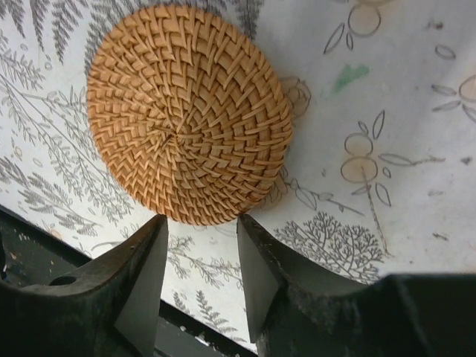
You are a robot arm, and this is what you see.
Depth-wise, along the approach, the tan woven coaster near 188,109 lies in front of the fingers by 2.6 centimeters.
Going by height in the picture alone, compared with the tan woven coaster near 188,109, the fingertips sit lower.
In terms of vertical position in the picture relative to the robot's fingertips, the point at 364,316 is further down.
